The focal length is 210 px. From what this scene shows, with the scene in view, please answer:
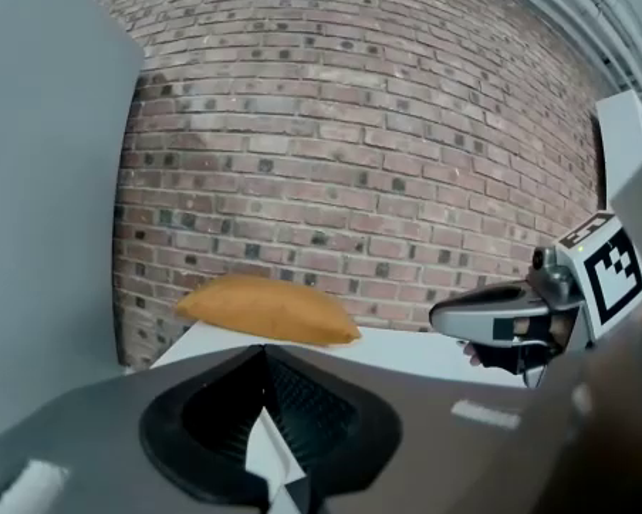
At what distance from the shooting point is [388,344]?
572mm

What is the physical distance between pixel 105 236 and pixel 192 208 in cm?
27.3

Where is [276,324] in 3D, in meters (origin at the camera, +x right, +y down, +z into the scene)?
(-0.088, 0.140, 0.426)

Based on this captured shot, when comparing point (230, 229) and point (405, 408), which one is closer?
point (405, 408)

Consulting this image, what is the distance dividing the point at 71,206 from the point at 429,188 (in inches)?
36.78

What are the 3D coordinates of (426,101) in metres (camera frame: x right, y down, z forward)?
(0.346, -0.455, 0.557)

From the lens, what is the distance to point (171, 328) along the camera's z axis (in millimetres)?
572

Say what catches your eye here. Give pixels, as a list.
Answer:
- tall grey cabinet [27, 208]

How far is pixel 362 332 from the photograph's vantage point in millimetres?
605

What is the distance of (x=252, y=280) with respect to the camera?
1.550ft

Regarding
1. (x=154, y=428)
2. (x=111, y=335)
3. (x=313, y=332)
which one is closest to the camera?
(x=154, y=428)

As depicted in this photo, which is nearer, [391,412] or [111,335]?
[391,412]

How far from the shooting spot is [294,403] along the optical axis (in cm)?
7.9

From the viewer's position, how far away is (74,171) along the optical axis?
0.254 m

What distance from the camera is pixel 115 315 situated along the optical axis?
0.537 metres

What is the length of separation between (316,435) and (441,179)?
702 mm

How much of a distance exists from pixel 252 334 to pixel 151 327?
17.09 inches

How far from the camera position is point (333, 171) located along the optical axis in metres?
0.553
